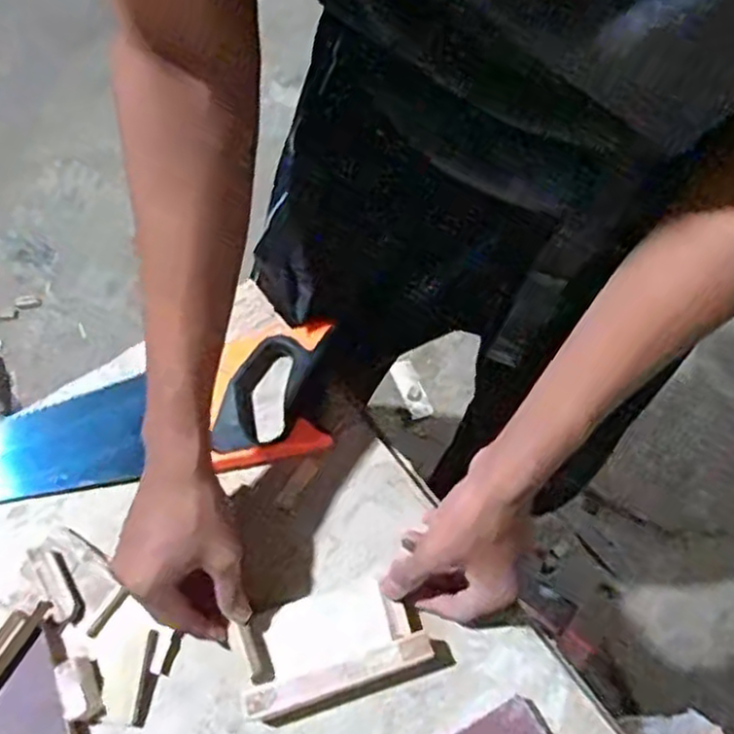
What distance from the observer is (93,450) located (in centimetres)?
59.1

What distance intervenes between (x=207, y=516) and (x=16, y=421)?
0.790 feet

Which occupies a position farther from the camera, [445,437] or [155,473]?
[445,437]

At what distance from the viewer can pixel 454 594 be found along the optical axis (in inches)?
20.68

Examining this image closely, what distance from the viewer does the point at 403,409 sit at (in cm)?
142.1

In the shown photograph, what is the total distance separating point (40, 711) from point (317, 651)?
203 mm

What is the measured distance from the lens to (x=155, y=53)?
369 mm

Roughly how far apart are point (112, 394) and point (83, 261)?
103.7 cm

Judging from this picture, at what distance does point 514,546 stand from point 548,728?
139mm

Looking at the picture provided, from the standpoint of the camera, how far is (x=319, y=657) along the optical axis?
511 millimetres

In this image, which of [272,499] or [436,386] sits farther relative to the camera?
[436,386]

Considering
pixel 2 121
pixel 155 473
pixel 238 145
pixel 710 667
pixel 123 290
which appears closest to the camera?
pixel 238 145

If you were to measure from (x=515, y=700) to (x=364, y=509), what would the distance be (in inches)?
6.97

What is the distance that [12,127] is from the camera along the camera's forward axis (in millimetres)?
1677

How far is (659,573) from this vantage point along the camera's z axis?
52.49 inches

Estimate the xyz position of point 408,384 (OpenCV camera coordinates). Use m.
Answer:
(0.079, 0.036, 1.431)

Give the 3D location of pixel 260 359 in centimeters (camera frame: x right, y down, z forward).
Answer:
(-9.7, -0.7, 64.1)

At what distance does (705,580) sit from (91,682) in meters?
1.15

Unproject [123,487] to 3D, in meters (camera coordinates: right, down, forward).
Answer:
(-0.203, 0.101, 0.578)

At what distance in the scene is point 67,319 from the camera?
4.785 ft

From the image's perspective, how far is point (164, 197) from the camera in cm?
41.7

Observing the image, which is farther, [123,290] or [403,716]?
[123,290]

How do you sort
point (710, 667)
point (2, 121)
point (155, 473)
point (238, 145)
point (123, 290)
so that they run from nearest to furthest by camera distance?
1. point (238, 145)
2. point (155, 473)
3. point (710, 667)
4. point (123, 290)
5. point (2, 121)
